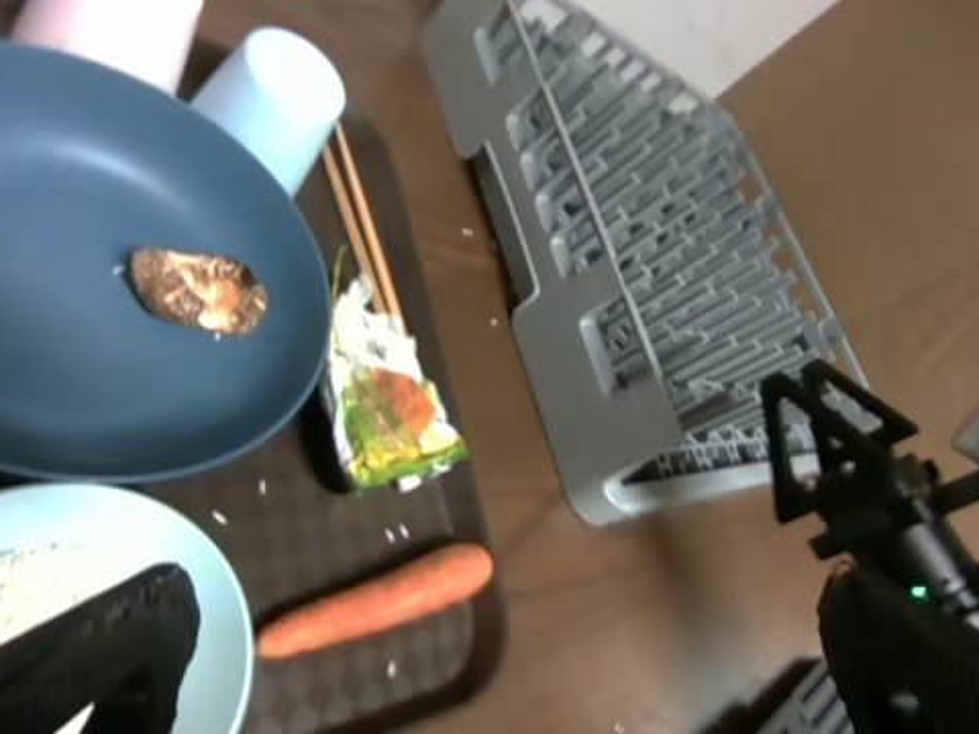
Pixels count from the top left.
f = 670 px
Operator: How far am I from the orange carrot at (439, 580), measured at the fingertips? Roughly is fine.
Robot: 10 in
Operator: Side of the dark blue plate at (41, 166) with respect to the end effector: left or right?
Robot: Left
Operator: Suppose you drive the end effector forward by 19 in. Would you still come up short of the dark blue plate at (41, 166)?
Robot: No
